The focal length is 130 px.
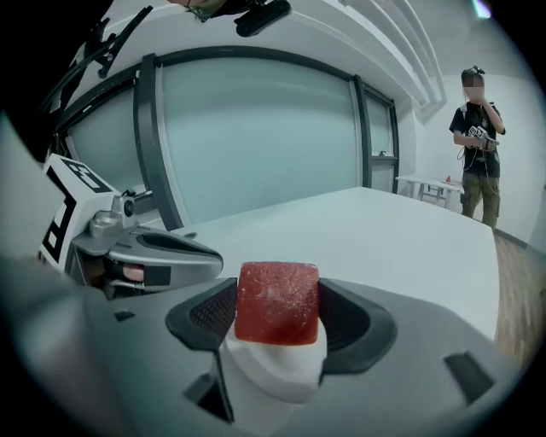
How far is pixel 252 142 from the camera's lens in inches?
28.55

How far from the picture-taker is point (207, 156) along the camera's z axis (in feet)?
2.139

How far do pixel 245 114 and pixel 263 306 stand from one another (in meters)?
0.912

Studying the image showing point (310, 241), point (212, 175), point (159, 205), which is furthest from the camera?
point (212, 175)

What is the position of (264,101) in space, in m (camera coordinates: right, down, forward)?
(-0.071, -0.744, 0.663)

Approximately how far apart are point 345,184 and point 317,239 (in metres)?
1.144

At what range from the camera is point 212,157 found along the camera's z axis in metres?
0.665

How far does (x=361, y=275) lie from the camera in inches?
6.62

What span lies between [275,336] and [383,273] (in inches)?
7.47

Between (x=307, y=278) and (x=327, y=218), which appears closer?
(x=307, y=278)

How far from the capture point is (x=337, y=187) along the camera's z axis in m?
1.129

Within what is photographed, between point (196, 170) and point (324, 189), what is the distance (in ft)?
3.218

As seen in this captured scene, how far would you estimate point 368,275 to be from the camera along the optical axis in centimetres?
16.4

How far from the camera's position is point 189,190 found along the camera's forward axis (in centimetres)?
66.9

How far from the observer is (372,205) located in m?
0.381

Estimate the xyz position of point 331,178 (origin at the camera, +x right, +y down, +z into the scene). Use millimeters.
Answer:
(501, -348, 1070)

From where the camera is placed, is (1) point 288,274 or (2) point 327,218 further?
(2) point 327,218

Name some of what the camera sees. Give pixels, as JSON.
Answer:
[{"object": "person", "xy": [474, 145]}, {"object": "plate", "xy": [274, 372]}]
